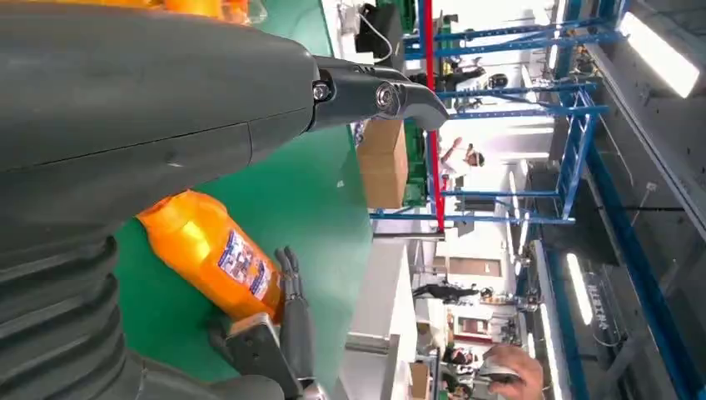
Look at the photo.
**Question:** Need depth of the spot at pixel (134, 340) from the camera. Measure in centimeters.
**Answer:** 35.6cm

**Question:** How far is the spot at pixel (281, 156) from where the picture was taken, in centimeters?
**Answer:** 64.5cm

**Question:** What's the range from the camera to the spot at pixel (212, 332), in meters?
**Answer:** 0.439m

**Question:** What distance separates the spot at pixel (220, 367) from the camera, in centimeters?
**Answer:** 47.5cm

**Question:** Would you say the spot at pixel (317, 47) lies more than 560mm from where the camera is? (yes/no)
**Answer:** yes

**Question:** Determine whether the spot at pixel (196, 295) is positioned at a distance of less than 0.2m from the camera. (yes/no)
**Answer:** no

